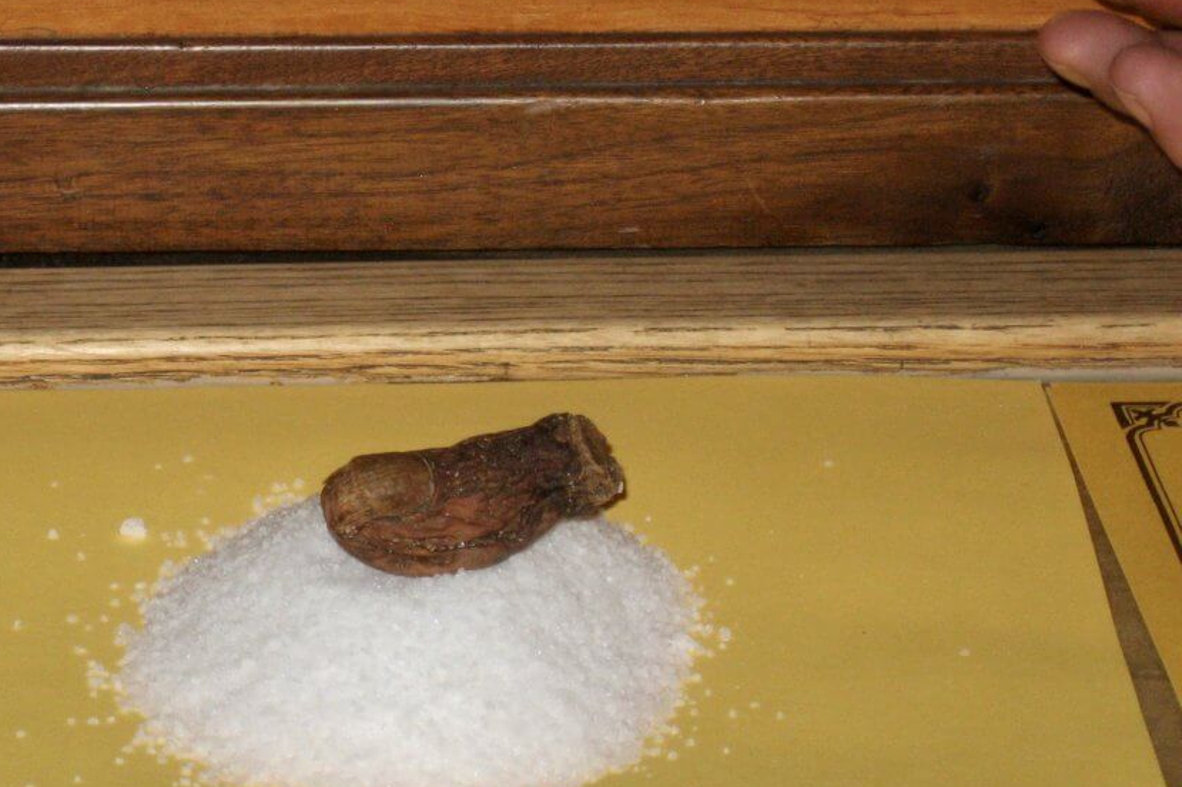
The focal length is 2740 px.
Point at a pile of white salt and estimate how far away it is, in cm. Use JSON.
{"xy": [409, 666], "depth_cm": 49.0}
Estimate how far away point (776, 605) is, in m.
0.51
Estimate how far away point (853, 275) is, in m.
0.56
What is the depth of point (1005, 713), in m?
0.49
